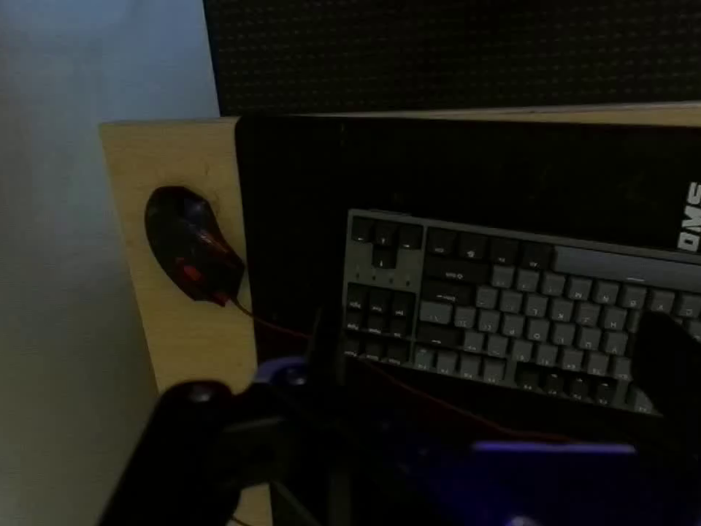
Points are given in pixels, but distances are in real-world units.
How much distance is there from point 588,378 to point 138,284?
43.8 cm

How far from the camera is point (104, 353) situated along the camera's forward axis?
913 millimetres

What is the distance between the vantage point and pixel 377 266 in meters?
0.443

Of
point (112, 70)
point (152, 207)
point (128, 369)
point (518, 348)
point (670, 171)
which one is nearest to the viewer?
point (670, 171)

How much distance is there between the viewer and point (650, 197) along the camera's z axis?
37.7cm

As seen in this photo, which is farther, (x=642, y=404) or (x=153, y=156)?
(x=153, y=156)

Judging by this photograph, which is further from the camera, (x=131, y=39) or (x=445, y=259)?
(x=131, y=39)

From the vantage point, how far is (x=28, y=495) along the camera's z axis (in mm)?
835

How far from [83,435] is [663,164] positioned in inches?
35.82

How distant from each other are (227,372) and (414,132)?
31.7 centimetres

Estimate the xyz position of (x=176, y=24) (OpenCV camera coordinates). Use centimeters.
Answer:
(-29.9, -41.4, 96.1)

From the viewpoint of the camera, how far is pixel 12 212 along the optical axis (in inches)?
30.09

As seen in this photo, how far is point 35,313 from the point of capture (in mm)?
808

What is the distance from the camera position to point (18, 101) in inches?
29.75

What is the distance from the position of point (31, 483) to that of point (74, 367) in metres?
0.174

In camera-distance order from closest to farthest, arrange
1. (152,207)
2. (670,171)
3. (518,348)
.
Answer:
(670,171) < (518,348) < (152,207)

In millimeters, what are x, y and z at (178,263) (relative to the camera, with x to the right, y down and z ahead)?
(-154, 0, 499)

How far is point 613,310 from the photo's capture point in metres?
0.389

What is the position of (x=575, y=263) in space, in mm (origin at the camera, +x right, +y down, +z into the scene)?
(168, 0, 388)

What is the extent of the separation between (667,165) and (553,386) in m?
0.188

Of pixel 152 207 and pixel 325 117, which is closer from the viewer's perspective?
pixel 325 117

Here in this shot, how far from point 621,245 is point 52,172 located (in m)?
0.760

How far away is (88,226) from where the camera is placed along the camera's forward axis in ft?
2.836
